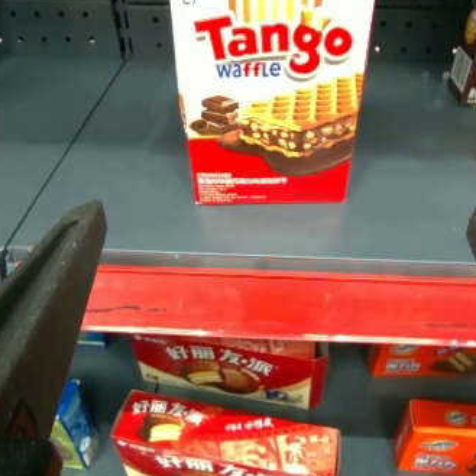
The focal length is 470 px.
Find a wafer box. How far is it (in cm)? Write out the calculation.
Pixel: (274, 90)
Opposite edges: (178, 88), (362, 88)
Apparent size = 362 − 178 = 184 px
Physical size ≈ 9.4 cm
Distance = focal length × physical size ÷ apparent size = 470 × 9.4 ÷ 184 = 24.0 cm
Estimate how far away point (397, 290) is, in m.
0.25
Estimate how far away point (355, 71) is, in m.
0.23
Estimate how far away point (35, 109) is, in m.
0.38
